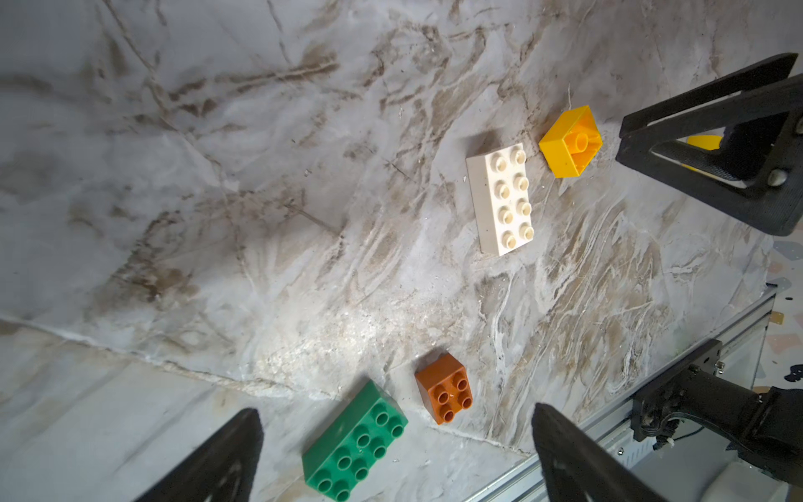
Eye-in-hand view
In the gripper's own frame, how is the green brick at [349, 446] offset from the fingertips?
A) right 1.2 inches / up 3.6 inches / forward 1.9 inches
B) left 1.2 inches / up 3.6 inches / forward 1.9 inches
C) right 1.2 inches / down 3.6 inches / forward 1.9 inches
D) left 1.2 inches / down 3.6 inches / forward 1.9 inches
D

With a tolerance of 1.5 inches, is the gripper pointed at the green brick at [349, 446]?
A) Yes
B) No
B

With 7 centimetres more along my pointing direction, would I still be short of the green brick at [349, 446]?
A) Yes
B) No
B

